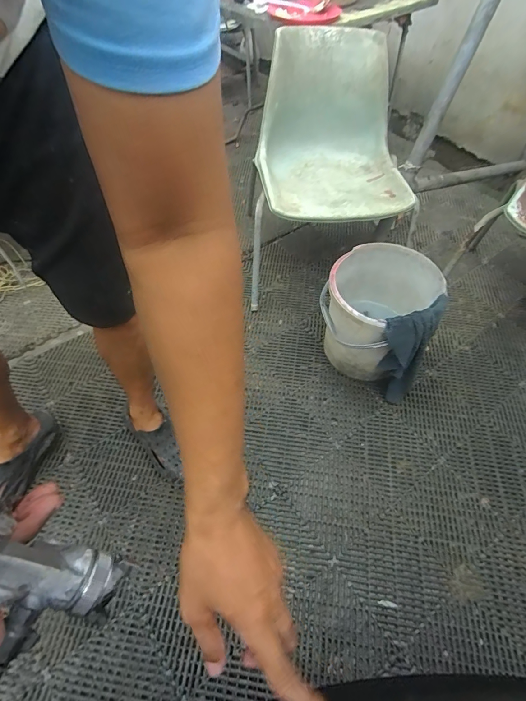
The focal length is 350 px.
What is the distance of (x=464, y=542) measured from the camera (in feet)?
2.765

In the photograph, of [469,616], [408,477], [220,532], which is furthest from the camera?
[408,477]

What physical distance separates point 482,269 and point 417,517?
1.003m

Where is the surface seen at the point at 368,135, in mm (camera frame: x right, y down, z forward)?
(357, -724, 1192)

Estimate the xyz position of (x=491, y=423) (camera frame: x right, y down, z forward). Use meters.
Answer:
(0.651, 0.209, 1.010)

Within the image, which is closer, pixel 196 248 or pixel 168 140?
pixel 168 140

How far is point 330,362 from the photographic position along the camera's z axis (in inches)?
44.45

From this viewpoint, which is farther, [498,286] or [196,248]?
[498,286]

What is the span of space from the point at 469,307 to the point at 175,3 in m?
1.333

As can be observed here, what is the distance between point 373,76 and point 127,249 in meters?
1.245

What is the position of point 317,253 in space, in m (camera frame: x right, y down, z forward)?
(0.216, -0.384, 1.403)

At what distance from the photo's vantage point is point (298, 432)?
3.315ft

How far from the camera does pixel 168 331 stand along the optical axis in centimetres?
26.6

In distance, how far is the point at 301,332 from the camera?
1.211m

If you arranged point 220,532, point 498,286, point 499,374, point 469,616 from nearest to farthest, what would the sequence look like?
point 220,532, point 469,616, point 499,374, point 498,286

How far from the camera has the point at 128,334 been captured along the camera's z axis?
0.735 metres

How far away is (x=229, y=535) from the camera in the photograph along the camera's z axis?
306 millimetres

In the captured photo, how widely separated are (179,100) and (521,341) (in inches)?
53.89

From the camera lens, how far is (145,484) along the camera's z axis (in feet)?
3.036

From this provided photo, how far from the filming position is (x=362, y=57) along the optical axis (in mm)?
1090

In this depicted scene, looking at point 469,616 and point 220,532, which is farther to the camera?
point 469,616

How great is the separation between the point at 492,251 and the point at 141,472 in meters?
1.535

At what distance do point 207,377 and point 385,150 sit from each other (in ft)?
3.983
